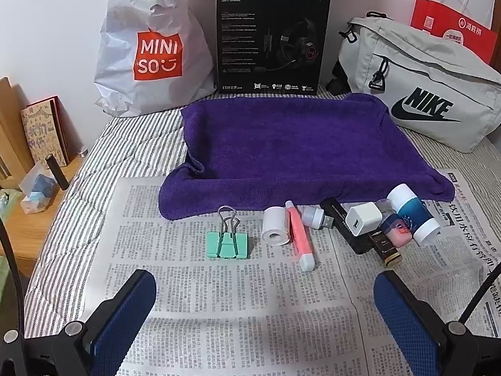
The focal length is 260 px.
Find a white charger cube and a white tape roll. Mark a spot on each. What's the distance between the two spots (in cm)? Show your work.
White charger cube: at (362, 219), depth: about 25.4 cm
White tape roll: at (276, 225), depth: about 26.1 cm
Gap in the image plane: about 8.8 cm
Depth gap = 26.1 - 25.4 = 0.7 cm
Distance = sqrt(gap in the image plane^2 + depth gap^2) = sqrt(8.8^2 + 0.7^2) = 8.8 cm
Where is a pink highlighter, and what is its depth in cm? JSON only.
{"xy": [300, 236], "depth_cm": 26.4}
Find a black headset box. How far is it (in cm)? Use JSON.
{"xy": [271, 42], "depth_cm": 43.4}
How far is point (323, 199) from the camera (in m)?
0.31
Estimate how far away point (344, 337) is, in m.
0.20
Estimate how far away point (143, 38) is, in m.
0.34
